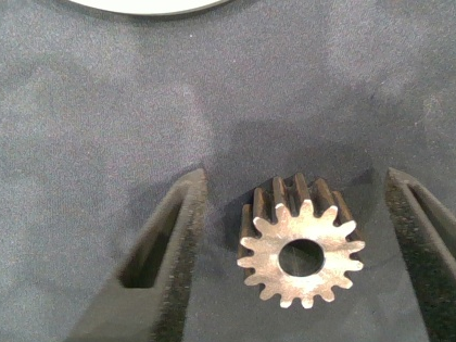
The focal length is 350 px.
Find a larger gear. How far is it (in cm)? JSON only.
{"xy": [296, 217], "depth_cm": 10.9}
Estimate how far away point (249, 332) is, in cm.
16.2
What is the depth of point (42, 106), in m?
0.122
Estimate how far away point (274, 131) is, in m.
0.127
